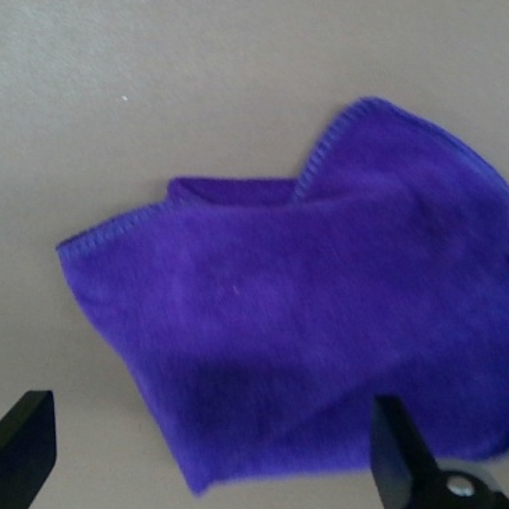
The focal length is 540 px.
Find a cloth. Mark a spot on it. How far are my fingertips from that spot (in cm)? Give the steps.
Where the fingertips would meet: at (218, 405), depth ≈ 16.4 cm
Cloth: at (341, 312), depth ≈ 19.4 cm
Ahead = object depth − fingertip depth = 19.4 − 16.4 = 3.0 cm
Right of the fingertips ≈ 4.2 cm
Down from the fingertips ≈ -2.3 cm
Distance = √(ahead² + right² + down²) = √(3.0² + 4.2² + (-2.3)²) = 5.7 cm
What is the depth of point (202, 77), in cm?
22.1
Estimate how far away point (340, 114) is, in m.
0.214
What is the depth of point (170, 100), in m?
0.223
